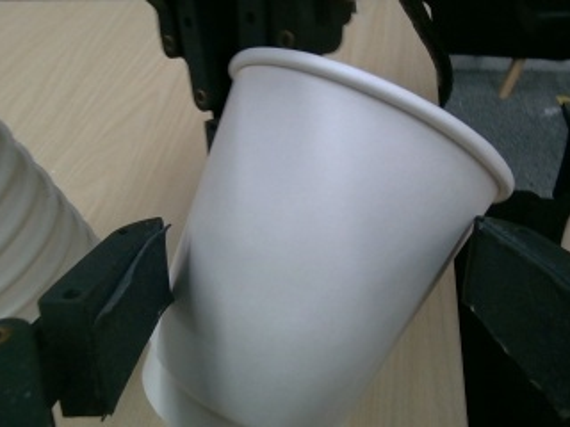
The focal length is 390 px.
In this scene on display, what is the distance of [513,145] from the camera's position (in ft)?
3.69

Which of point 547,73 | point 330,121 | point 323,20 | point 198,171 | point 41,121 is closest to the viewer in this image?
point 330,121

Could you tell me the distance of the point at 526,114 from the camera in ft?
3.93

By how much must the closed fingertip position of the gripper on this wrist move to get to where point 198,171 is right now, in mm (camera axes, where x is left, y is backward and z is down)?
(70, -164, -38)

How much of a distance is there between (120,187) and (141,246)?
21.0 cm

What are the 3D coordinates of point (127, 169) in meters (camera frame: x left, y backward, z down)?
(0.117, -0.284, -0.032)

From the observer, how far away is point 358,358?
0.09 meters

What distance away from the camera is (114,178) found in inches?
10.95

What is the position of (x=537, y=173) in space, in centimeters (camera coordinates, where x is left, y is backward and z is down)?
(-68.4, -105.6, -10.9)

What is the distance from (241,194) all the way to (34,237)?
0.10m

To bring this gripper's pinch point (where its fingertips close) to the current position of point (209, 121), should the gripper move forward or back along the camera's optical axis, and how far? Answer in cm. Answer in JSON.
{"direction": "forward", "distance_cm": 4.4}

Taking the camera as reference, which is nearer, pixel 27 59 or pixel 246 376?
pixel 246 376

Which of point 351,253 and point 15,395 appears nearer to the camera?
point 15,395

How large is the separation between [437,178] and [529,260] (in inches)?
0.88

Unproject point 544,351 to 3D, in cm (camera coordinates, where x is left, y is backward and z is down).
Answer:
(-4.6, -6.9, 2.5)

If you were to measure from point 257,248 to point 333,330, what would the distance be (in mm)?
24

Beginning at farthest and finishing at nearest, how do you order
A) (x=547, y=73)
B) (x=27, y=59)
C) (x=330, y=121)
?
(x=547, y=73) > (x=27, y=59) > (x=330, y=121)

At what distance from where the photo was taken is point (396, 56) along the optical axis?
1.175ft

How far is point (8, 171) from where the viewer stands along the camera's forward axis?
0.13 m

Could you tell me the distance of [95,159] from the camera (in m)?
0.29

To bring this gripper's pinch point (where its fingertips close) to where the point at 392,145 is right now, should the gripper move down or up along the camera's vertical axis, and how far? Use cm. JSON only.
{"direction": "up", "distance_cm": 2.1}

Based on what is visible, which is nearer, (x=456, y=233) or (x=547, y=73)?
(x=456, y=233)

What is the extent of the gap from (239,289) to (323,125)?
0.04 meters

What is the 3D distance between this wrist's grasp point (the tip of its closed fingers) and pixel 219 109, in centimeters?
6.6

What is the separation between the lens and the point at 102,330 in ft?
0.21

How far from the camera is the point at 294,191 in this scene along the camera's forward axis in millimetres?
77

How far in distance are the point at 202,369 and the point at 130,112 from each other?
0.952 feet
